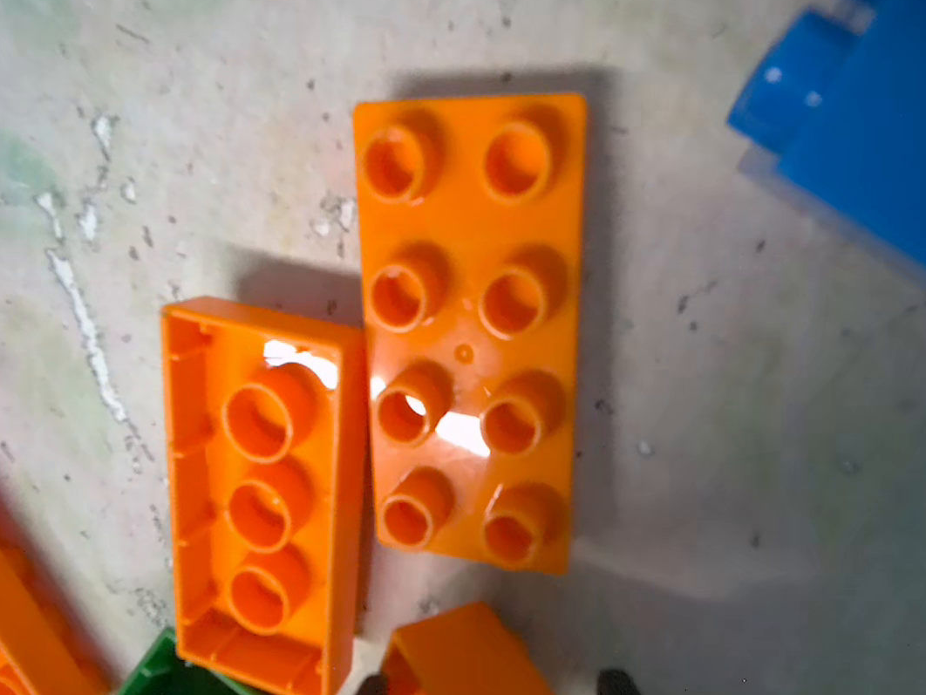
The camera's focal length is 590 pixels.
**Question:** Okay, and how long is the orange lego seen at column 261, row 370? Answer in a sentence.
**Answer:** My estimate is 2.5 inches.

